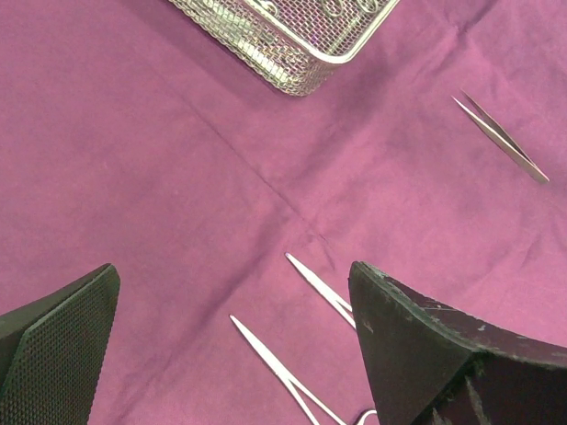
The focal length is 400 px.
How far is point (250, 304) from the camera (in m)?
0.304
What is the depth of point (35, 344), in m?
0.086
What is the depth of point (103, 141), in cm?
30.8
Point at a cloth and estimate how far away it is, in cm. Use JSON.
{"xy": [68, 142], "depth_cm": 30.1}
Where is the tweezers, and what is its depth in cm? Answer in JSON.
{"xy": [491, 128], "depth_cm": 41.8}
